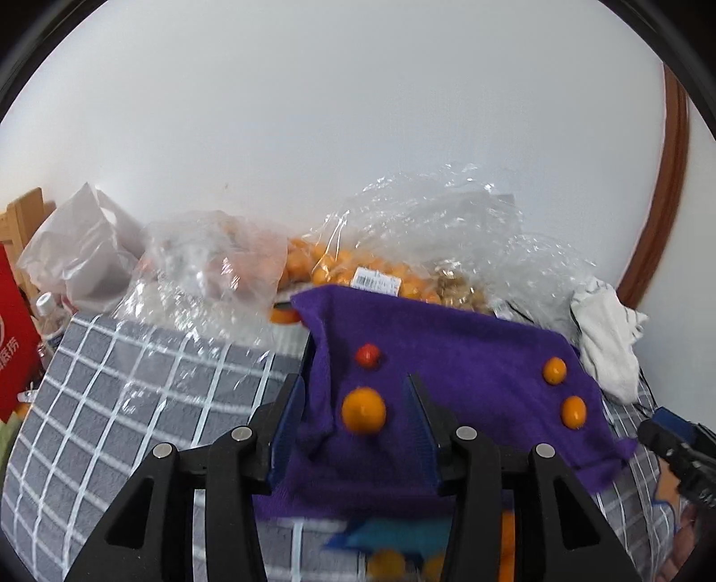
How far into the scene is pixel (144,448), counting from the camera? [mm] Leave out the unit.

144

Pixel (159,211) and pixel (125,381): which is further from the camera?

pixel (159,211)

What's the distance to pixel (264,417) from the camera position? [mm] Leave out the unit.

85

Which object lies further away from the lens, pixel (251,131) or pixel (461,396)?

pixel (251,131)

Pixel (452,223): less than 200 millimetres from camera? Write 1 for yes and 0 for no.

0

